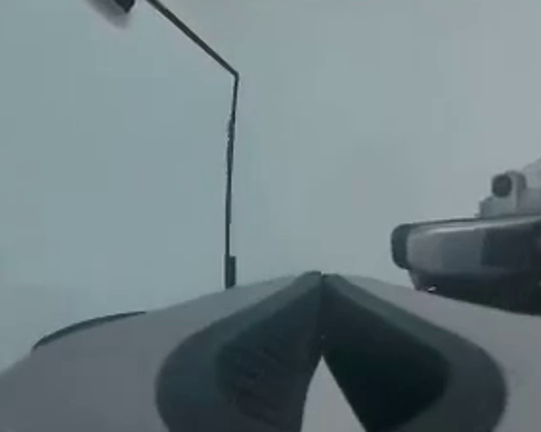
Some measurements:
(1) Could you estimate how far pixel (352, 234) is from the camera in cm? Answer in JSON.
Solution: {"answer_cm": 91.5}
(2) Could you estimate how far pixel (144, 243) is from the camera in cm? Answer in JSON.
Solution: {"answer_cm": 59.7}
(3) Could you estimate how far pixel (264, 119) is from the camera in cm? Answer in JSON.
Solution: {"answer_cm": 101.7}
(4) Could you estimate how far pixel (396, 83) is from the camera in cm? Answer in JSON.
Solution: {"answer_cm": 84.9}
(5) Could you estimate how far pixel (85, 144) is from the camera in cm? Answer in JSON.
Solution: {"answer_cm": 44.7}
